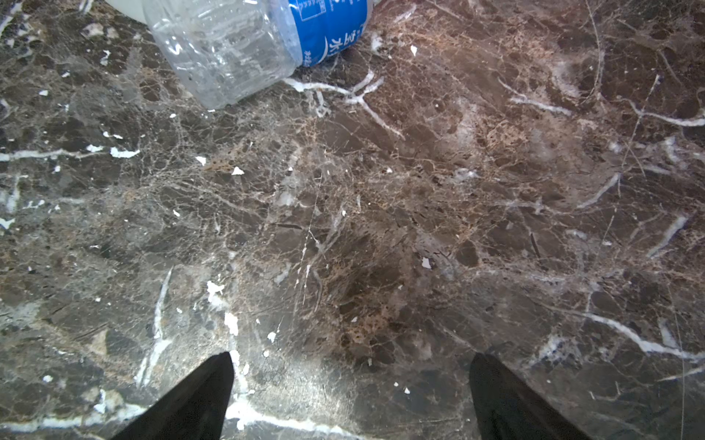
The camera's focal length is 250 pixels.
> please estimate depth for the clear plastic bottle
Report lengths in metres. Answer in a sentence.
The depth of the clear plastic bottle is 0.139 metres.
